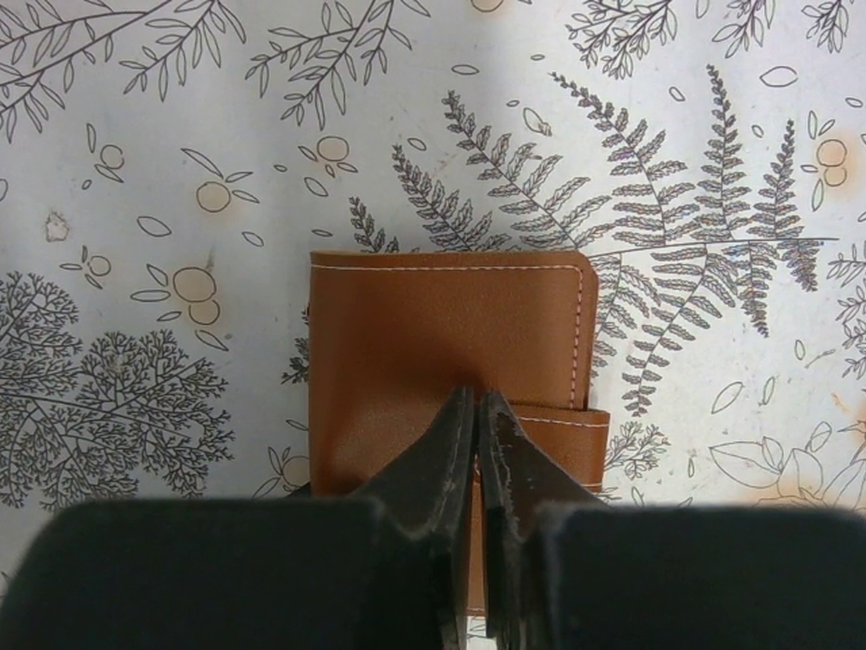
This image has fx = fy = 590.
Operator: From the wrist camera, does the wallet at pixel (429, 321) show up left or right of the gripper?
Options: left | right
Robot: left
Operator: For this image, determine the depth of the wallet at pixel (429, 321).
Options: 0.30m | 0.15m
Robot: 0.15m
